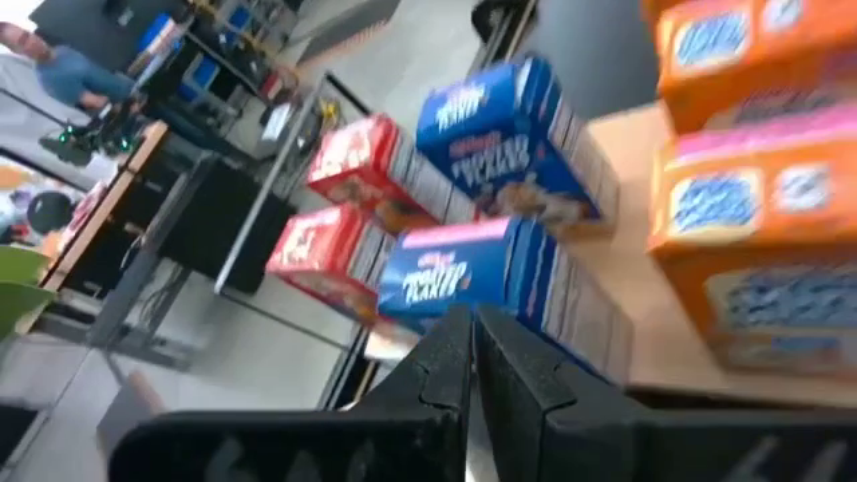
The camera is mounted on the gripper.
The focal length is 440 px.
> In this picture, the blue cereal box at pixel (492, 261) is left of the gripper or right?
Right.
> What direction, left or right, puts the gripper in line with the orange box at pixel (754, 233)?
Right.
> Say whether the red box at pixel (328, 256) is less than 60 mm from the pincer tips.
No.
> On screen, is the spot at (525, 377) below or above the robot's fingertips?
Below.
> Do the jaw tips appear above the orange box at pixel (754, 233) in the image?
No.
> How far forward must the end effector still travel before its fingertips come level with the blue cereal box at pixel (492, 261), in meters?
0.054 m.
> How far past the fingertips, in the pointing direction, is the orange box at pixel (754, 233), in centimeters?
1.1 cm.
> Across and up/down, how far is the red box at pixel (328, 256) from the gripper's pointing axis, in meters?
Left by 0.069 m / down by 0.035 m.
